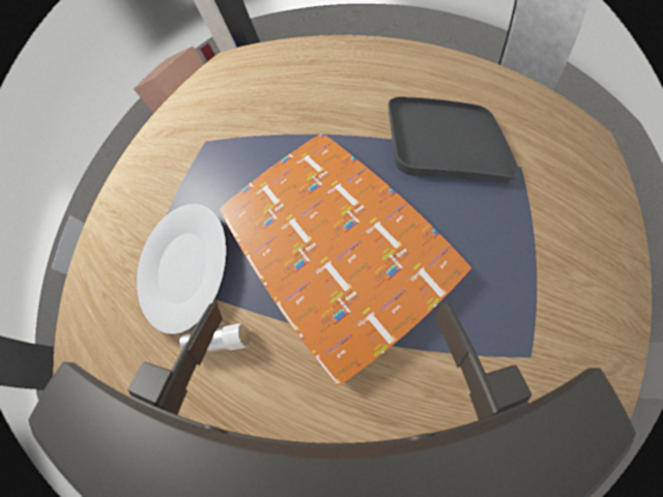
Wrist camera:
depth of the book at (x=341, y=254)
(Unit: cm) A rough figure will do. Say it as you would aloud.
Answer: Eighteen centimetres.
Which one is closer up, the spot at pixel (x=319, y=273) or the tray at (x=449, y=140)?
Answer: The spot at pixel (x=319, y=273).
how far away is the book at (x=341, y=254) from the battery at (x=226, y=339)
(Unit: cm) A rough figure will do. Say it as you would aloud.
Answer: Twelve centimetres.
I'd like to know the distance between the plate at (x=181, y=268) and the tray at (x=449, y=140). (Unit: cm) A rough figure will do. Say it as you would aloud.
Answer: Thirty-three centimetres.
